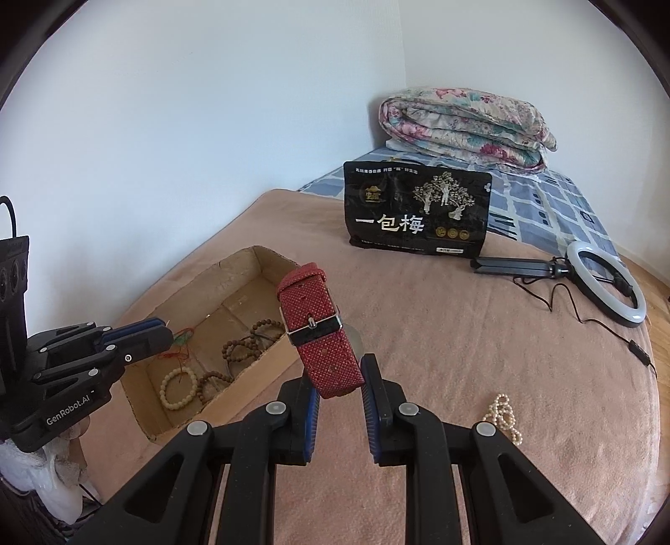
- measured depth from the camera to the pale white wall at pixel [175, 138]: 14.4in.
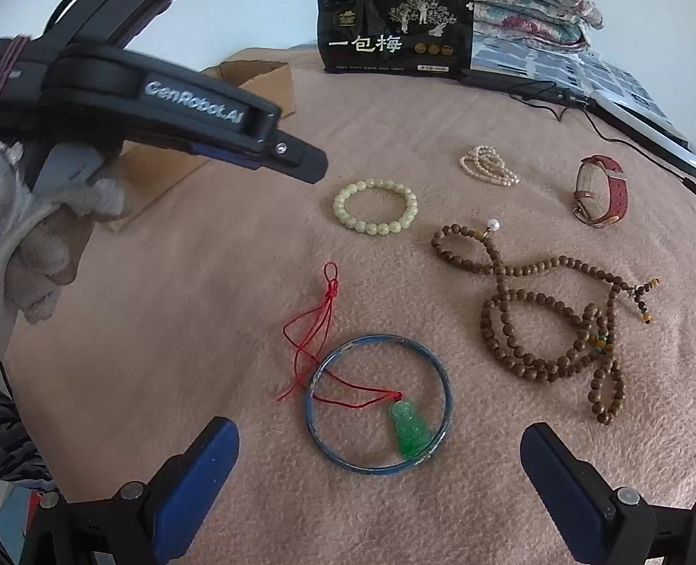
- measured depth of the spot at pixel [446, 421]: 5.5in.
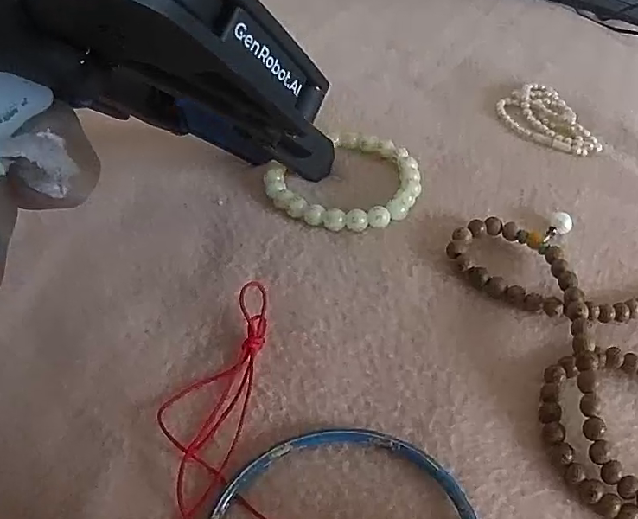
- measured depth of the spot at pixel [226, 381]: 5.7in.
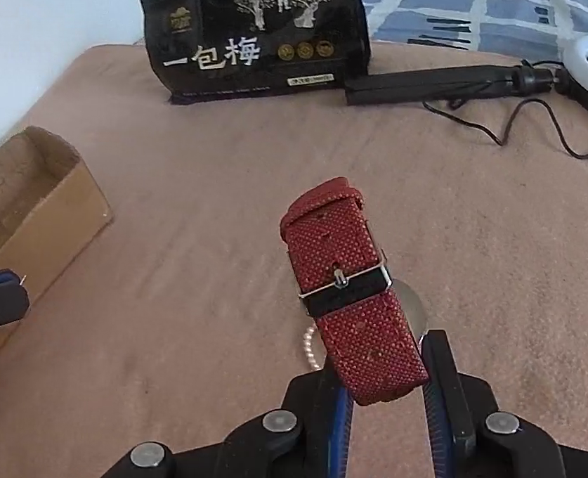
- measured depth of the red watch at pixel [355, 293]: 3.5in.
